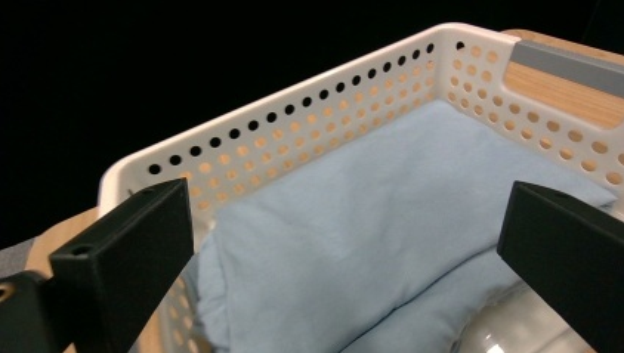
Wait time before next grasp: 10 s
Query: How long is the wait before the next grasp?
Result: 10 s
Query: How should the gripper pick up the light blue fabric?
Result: Pinch a fold and lift gently
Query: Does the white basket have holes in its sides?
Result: Yes, rows of round holes
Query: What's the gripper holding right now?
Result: Nothing, the jaws are open with no object gripped between them.
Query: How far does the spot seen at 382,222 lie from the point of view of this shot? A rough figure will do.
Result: The distance between the camera and the spot seen at 382,222 comes out to 0.19 m.
